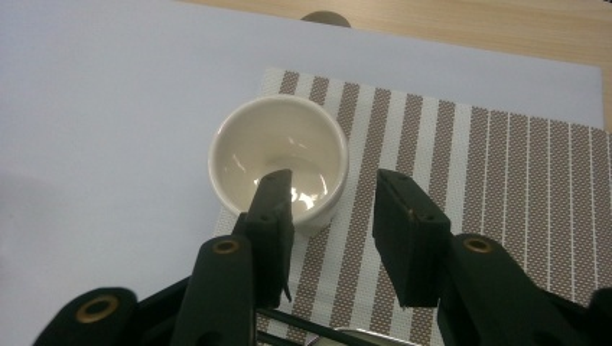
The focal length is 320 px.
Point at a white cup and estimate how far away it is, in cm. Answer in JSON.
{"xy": [279, 133], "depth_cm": 16.5}
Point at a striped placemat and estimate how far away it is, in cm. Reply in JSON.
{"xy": [511, 169], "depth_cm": 20.2}
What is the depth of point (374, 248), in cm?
19.1
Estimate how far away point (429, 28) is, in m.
0.262
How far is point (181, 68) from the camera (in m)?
0.239
